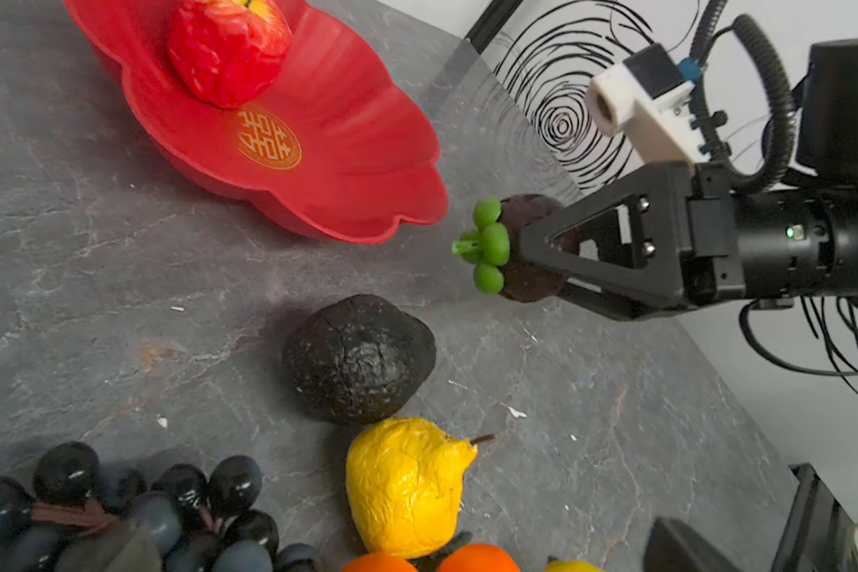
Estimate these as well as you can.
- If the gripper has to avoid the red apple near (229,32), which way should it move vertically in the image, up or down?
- down
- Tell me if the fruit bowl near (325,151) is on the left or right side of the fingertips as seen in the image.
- left
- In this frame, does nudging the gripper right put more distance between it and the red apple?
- yes
